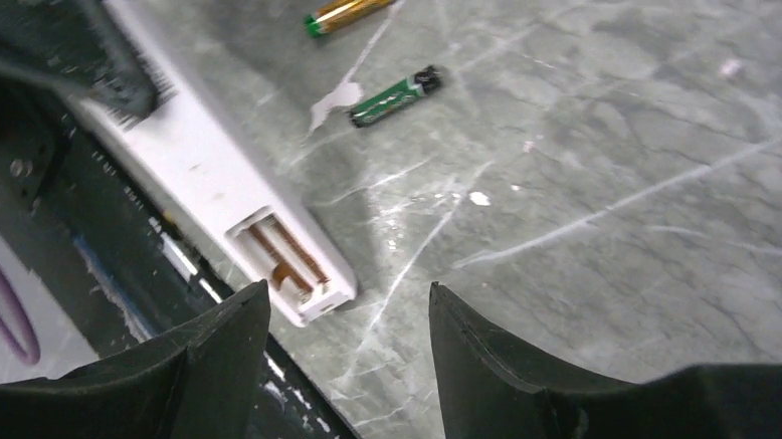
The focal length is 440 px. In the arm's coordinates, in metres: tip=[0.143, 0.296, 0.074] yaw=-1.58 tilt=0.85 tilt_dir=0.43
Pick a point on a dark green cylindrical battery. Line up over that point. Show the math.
Dark green cylindrical battery: pixel (422, 82)
Spot straight below the gripper: (411, 264)
Offset right in the picture ≈ 0.008 m
Offset up in the picture ≈ 0.079 m
Picture right, in the arm's axes = (cos(yaw), sin(yaw)) = (cos(-1.58), sin(-1.58)) = (-0.009, -1.000)
Picture up, in the arm's axes = (-sin(yaw), cos(yaw)) = (1.000, -0.009)
Move = offset right × picture right + offset up × picture up = 0.008 × (-0.009, -1.000) + 0.079 × (1.000, -0.009) = (0.079, -0.009) m
Target = tip + move = (0.143, 0.296) + (0.079, -0.009) = (0.222, 0.287) m
Length of the move = √(0.079² + (-0.009)²) = 0.080 m
Lined up to begin with (within 0.02 m)? 0.080 ≥ 0.02, so no
